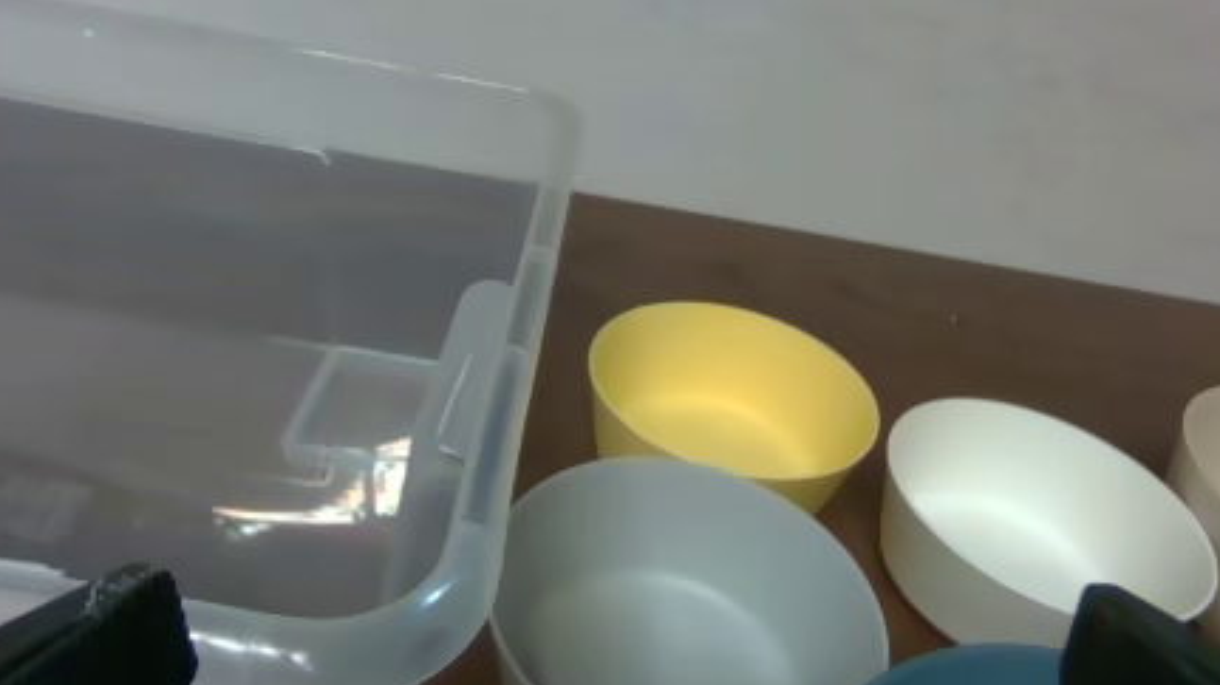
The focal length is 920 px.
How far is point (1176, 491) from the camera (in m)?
0.36
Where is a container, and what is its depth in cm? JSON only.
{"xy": [1031, 516], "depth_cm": 38.4}
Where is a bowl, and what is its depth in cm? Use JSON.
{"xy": [692, 643], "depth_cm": 30.3}
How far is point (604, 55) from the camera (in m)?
0.55
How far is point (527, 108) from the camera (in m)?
0.34
